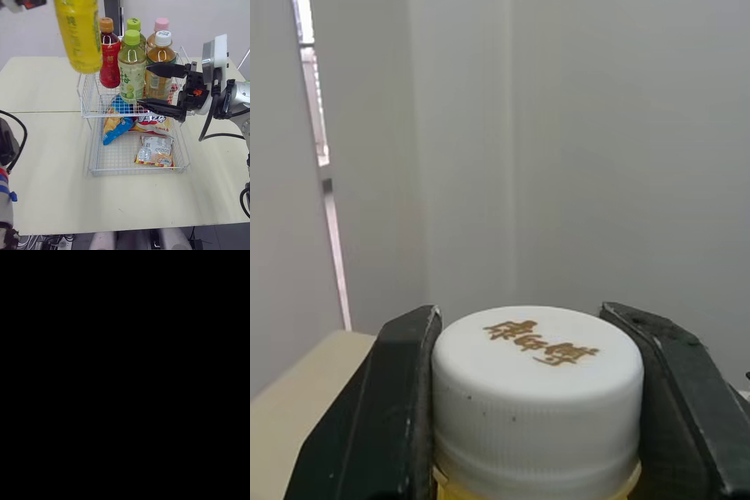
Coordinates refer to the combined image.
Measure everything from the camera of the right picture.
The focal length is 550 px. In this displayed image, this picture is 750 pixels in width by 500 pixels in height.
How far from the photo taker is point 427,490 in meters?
0.07

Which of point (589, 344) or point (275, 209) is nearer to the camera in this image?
point (589, 344)

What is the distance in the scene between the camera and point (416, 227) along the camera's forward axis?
0.96m

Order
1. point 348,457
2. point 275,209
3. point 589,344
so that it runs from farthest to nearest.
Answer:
point 275,209
point 589,344
point 348,457

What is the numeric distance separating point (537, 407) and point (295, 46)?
2.994 feet

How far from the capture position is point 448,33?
880 millimetres

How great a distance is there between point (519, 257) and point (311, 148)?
445 millimetres

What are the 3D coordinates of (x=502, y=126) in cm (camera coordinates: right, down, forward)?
(0.5, -22.6, 101.3)

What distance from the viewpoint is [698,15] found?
0.86m

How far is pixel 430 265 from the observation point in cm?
98.5

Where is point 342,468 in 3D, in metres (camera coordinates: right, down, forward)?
(-0.017, 0.024, 0.059)

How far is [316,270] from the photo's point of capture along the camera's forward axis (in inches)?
37.63

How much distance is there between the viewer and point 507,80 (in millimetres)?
990

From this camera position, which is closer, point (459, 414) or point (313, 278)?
point (459, 414)

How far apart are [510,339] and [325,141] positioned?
3.139 feet

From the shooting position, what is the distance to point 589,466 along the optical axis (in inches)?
2.82

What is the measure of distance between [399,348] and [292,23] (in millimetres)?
899

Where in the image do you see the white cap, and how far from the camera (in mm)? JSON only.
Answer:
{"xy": [540, 400], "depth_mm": 69}
